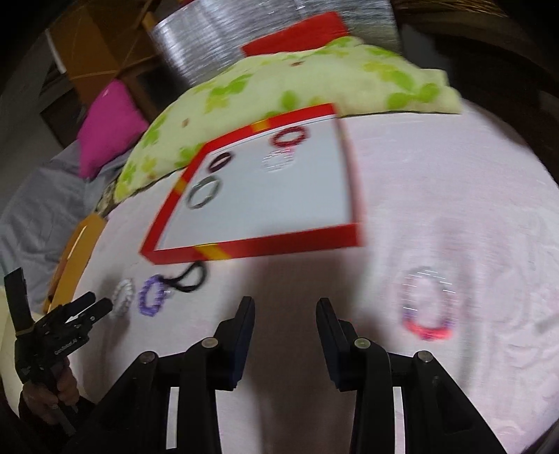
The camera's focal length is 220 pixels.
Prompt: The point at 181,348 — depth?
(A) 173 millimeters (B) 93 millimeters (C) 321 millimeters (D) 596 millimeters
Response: A

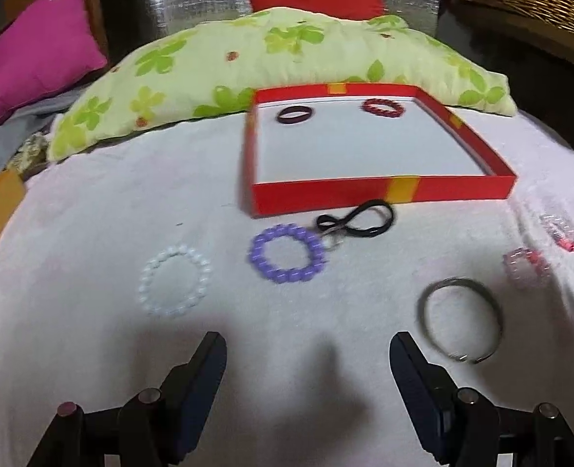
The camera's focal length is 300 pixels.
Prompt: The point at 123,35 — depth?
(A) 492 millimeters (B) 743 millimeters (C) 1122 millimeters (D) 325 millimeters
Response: B

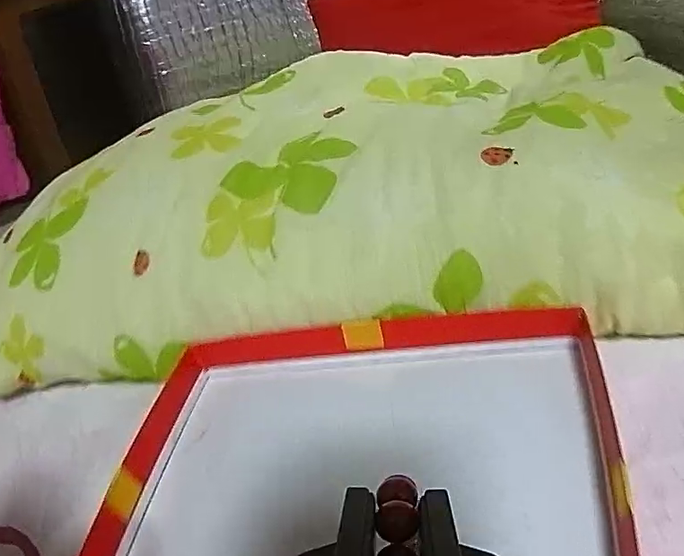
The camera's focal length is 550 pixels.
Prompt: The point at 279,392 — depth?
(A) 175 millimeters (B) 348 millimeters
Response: B

